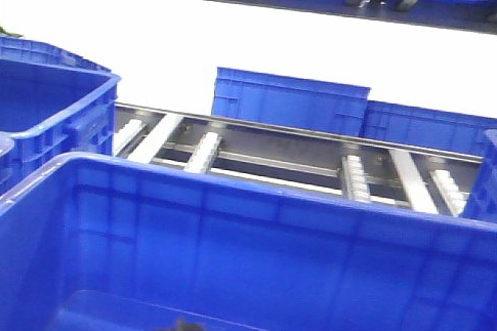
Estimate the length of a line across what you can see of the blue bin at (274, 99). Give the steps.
Physical size ≈ 32.0 cm
Edges: (215, 91), (364, 112)
Size in pixels = √((364 − 215)² + (112 − 91)²) = 150 px
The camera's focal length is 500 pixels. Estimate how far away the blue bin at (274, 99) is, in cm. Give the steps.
Depth = focal length × physical size ÷ size in pixels = 500 × 32.0 ÷ 150 = 106.7 cm
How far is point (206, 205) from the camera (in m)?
0.45
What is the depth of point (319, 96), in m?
1.07
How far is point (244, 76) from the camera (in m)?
1.10
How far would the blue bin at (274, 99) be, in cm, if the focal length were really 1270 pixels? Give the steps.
Depth = focal length × physical size ÷ size in pixels = 1270 × 32.0 ÷ 150 = 270.9 cm
